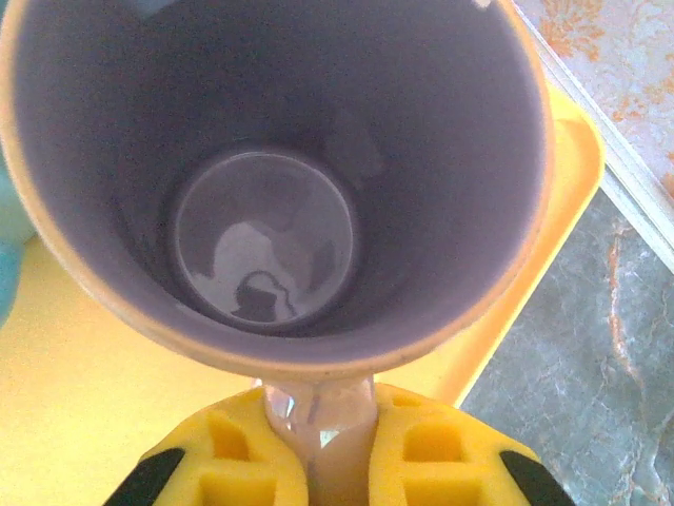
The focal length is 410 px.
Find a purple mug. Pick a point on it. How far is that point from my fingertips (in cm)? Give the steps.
Where the fingertips would meet: pixel (342, 404), depth ≈ 9.3 cm
Purple mug: pixel (264, 211), depth ≈ 14.4 cm
Forward = object depth - fingertip depth = 14.4 - 9.3 = 5.1 cm
Right of the fingertips ≈ -2.7 cm
Down from the fingertips ≈ -4.9 cm
Distance = √(forward² + right² + down²) = √(5.1² + (-2.7)² + (-4.9)²) = 7.6 cm
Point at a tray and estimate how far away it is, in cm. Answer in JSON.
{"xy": [63, 423], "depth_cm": 17.4}
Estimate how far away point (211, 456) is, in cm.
6.1
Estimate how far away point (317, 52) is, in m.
0.100
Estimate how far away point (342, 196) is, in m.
0.146
